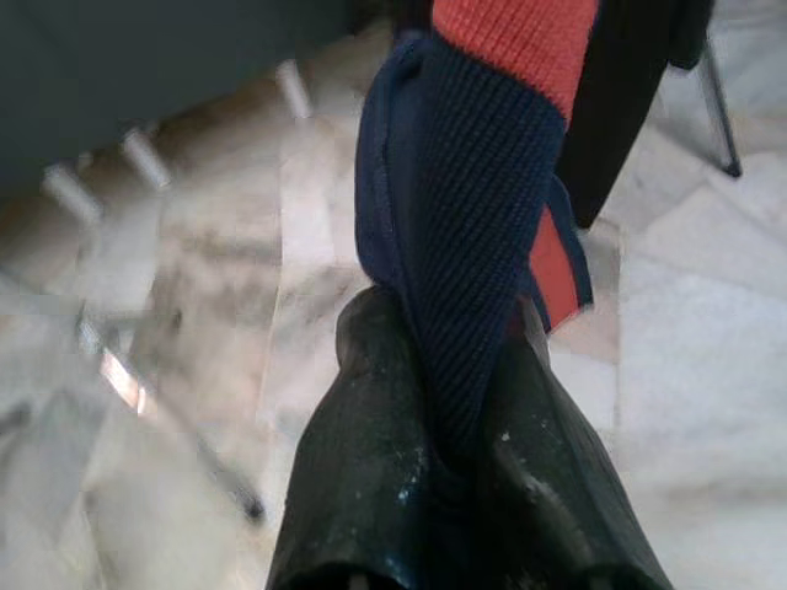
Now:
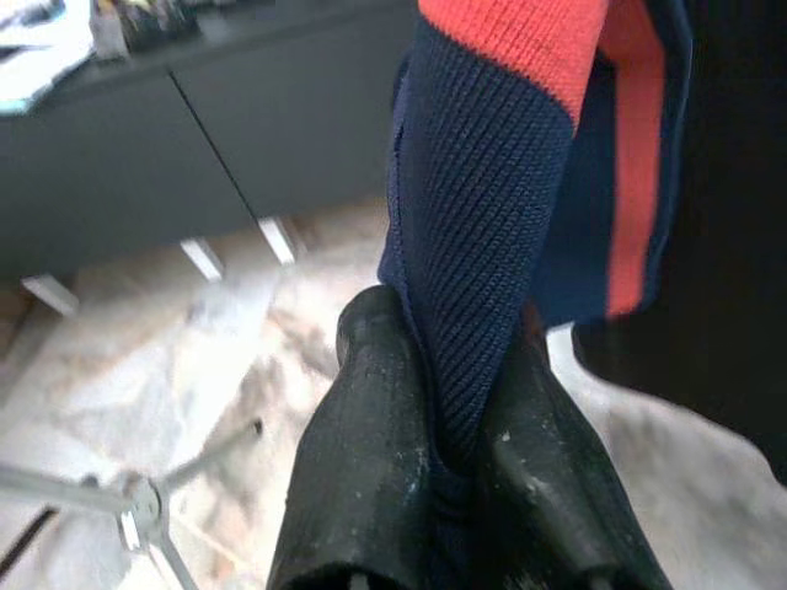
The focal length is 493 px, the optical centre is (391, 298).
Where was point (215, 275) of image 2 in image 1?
[95, 213]
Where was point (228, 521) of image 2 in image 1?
[173, 392]
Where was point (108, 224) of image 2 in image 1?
out of view
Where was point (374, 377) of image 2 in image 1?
on the gripper
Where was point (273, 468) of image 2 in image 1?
[202, 340]
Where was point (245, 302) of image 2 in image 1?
[133, 228]
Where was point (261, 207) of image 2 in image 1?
[123, 120]
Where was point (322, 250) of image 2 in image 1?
[194, 166]
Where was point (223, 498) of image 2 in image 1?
[162, 377]
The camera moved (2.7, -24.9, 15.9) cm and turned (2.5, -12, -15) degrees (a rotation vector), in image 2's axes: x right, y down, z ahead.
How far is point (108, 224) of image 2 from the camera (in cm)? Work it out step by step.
Match in image 1: out of view, so can't triangulate
Depth by eye ≈ 93.4 cm
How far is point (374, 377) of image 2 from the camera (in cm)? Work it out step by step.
Match in image 1: it moves with the camera, so can't triangulate
Depth by eye ≈ 6.2 cm
